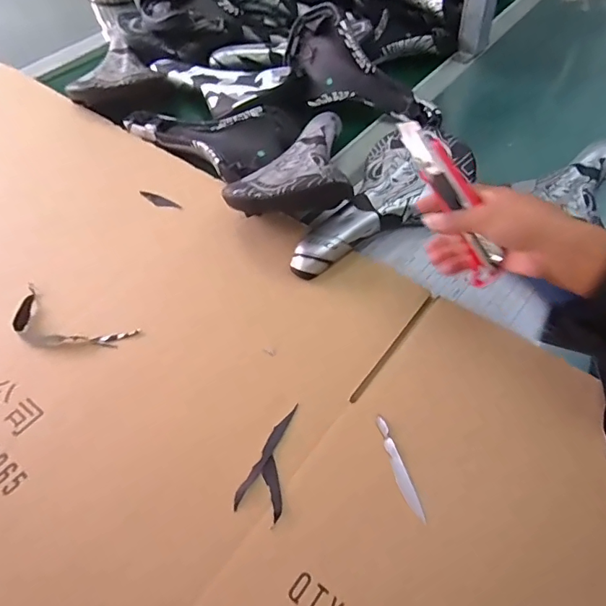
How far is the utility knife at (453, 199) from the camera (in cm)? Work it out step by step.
Edge pixels: (410, 121), (491, 282)
True size parallel to the image plane ≈ 16.1 cm
Size in the image = √((491 - 410)² + (282 - 121)²) = 180 px
Focal length ≈ 460 px
Distance = focal length · true size / size in the image = 460 · 16.1 / 180 = 41.1 cm
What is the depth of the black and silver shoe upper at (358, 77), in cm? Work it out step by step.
Edge pixels: (317, 5), (435, 126)
True size parallel to the image plane ≈ 24.0 cm
Size in the image = √((435 - 317)² + (126 - 5)²) = 169 px
Distance = focal length · true size / size in the image = 460 · 24.0 / 169 = 65.3 cm
